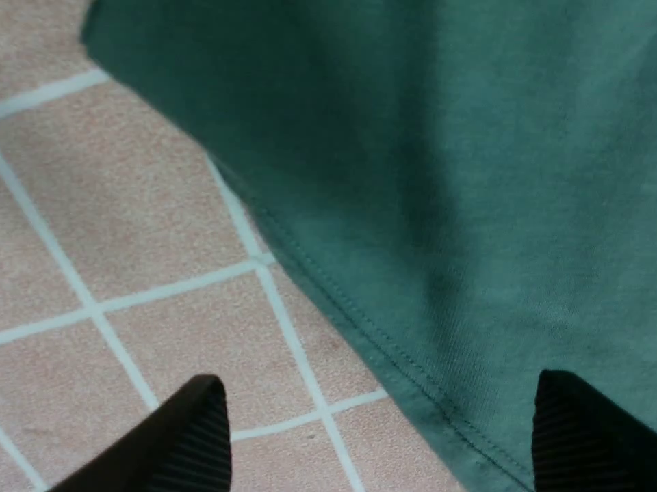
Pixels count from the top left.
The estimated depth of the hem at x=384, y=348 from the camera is 0.148 meters.
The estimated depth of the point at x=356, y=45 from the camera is 0.119 meters.
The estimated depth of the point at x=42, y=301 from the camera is 0.147 meters.
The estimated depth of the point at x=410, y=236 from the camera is 0.136 meters.
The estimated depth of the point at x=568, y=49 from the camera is 0.122 meters.
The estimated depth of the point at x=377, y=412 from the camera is 0.166 meters.
